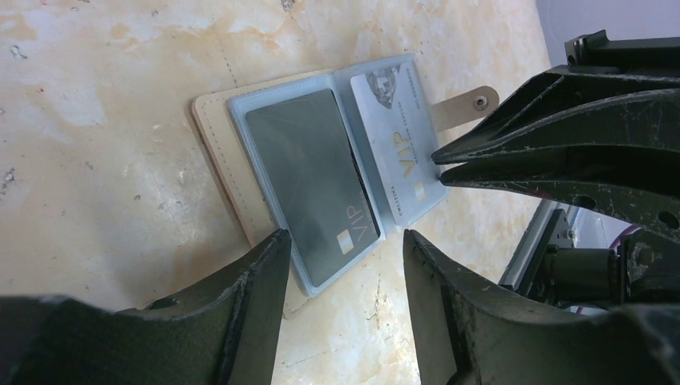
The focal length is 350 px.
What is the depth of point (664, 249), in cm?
30.1
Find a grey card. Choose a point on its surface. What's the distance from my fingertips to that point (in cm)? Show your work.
Where the fingertips would meet: at (345, 237), depth ≈ 14.9 cm
Grey card: at (296, 127), depth ≈ 16.0 cm
Ahead = object depth - fingertip depth = 16.0 - 14.9 = 1.1 cm
Right of the fingertips ≈ -2.3 cm
Down from the fingertips ≈ -4.9 cm
Straight-line distance = sqrt(ahead^2 + right^2 + down^2) = sqrt(1.1^2 + (-2.3)^2 + (-4.9)^2) = 5.5 cm
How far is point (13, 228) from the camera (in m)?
0.100
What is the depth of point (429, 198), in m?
0.217
